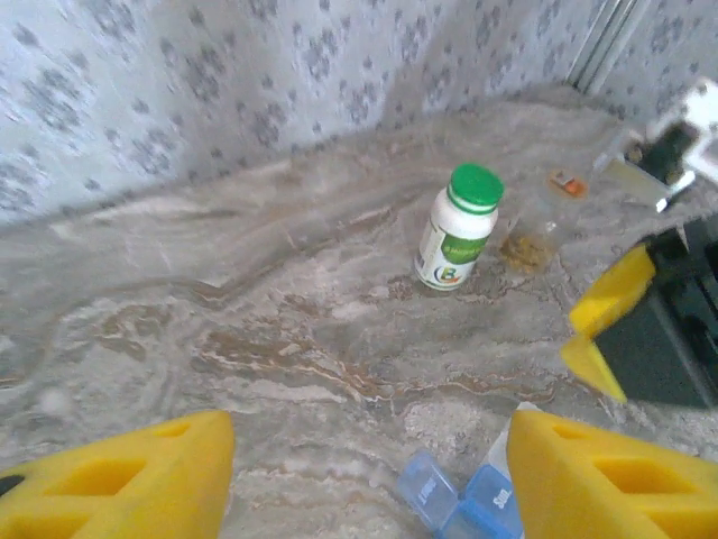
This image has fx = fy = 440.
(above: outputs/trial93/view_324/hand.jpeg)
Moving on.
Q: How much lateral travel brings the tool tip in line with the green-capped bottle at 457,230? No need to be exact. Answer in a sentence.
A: To be in line with the green-capped bottle at 457,230, the fingertips should slide 0.07 metres right.
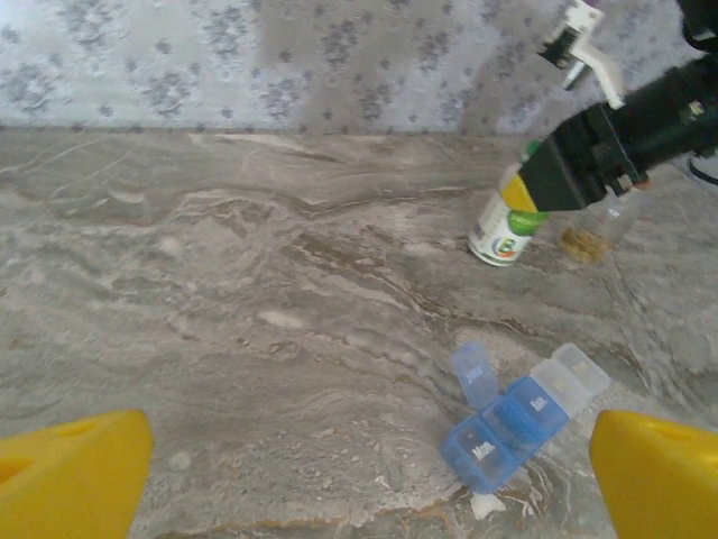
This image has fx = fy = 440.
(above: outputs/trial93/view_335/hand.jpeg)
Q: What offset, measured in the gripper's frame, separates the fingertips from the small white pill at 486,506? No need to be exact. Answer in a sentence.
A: The TCP reaches the small white pill at 486,506 after a tool-frame translation of 0.07 metres right, 0.17 metres down and 0.11 metres forward.
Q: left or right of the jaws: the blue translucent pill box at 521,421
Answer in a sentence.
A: To reach the blue translucent pill box at 521,421, the hand has to go right.
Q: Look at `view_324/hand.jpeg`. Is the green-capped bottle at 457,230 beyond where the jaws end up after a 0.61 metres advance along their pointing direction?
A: No.
